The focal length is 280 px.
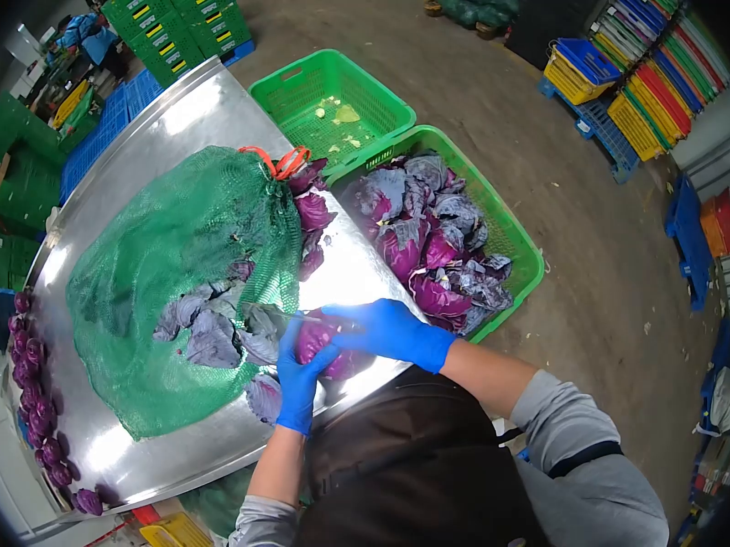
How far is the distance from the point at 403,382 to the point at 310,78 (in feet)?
4.317

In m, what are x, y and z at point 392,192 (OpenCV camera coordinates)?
(0.071, -0.209, 0.707)

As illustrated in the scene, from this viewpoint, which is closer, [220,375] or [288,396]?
[288,396]

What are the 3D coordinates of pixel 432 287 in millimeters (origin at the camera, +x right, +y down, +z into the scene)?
(165, 34, 675)

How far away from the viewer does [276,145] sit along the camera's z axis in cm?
60.7

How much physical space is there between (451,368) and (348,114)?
127.8 centimetres

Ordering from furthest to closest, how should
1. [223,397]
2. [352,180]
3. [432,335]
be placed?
1. [352,180]
2. [223,397]
3. [432,335]

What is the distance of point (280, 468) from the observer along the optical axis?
32.0 cm

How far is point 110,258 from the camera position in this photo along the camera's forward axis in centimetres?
47.9

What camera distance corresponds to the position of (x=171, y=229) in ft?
1.779

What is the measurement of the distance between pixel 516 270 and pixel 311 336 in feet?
2.679

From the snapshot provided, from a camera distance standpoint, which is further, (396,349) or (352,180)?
(352,180)

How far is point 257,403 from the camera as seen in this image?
497mm

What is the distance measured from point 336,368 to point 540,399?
28.8 cm

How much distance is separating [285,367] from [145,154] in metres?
0.839

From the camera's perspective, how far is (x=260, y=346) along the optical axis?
1.625 feet

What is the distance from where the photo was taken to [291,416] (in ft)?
1.164

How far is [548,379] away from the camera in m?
0.276

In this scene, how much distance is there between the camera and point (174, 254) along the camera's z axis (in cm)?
54.1

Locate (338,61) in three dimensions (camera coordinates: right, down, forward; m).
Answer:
(-0.112, -0.922, 0.959)

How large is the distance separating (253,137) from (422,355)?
0.637 m

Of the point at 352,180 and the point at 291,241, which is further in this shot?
the point at 352,180

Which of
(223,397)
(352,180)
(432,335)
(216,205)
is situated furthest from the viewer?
(352,180)
